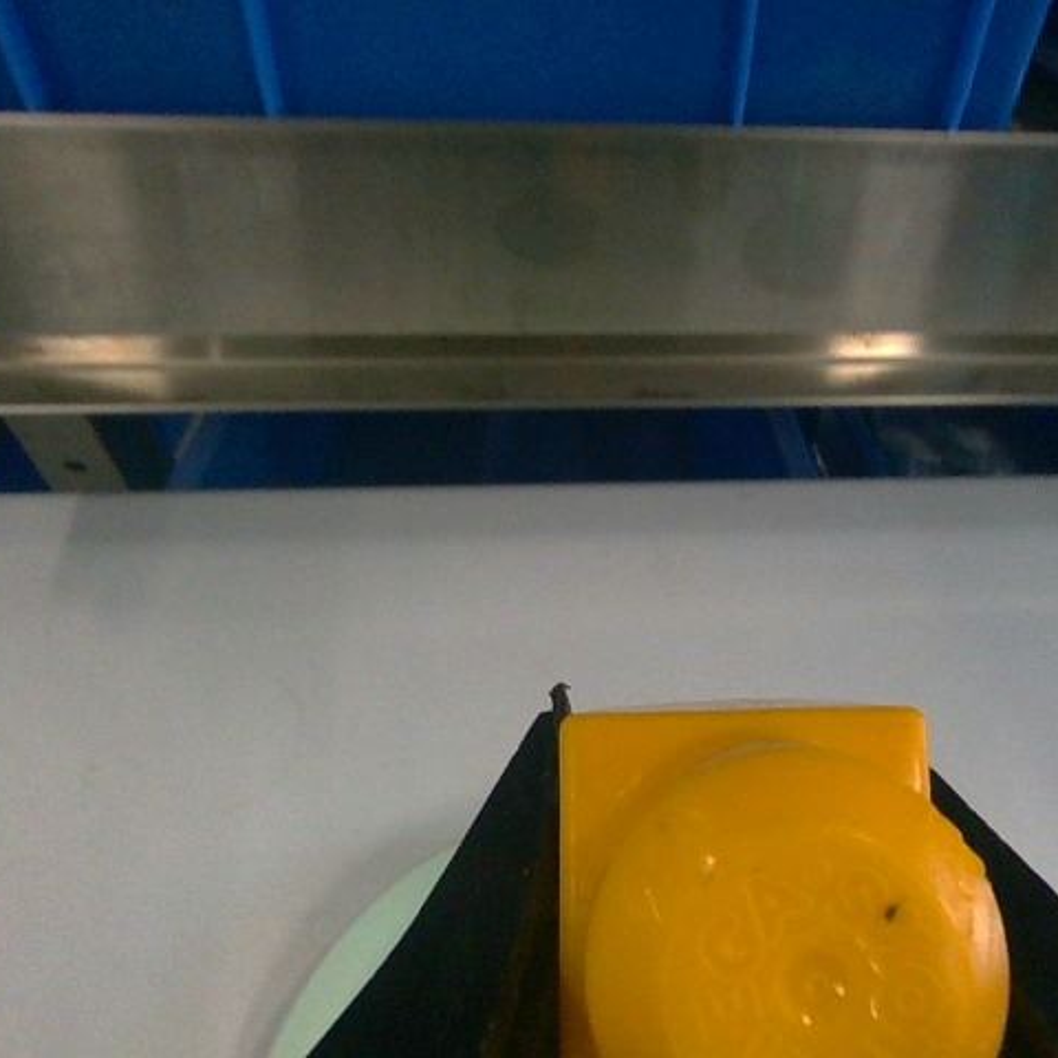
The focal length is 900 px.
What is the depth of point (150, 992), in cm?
26.6
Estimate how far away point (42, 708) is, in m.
0.32
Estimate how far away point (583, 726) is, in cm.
7.5
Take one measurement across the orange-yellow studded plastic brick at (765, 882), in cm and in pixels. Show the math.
Physical size ~ 3.2 cm
Edge pixels: (563, 882), (986, 882)
Size in pixels = 986 - 563 = 423 px
